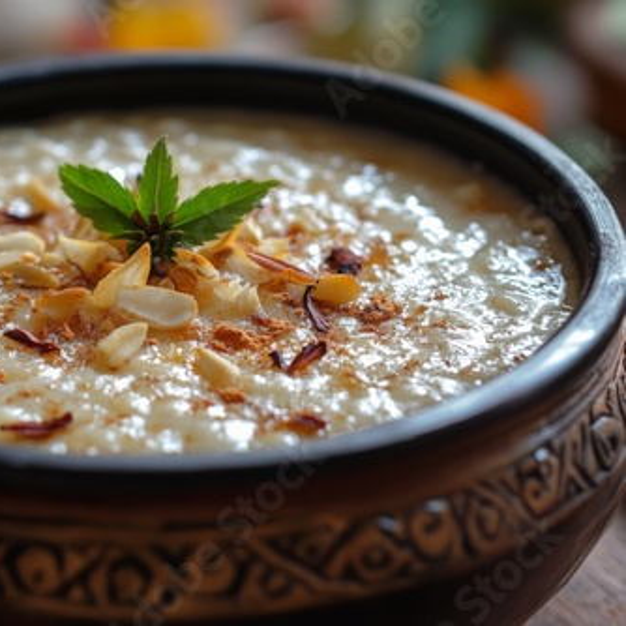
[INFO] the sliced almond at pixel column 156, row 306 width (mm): 7
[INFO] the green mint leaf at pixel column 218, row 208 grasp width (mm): 8
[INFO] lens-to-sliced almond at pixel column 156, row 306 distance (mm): 328
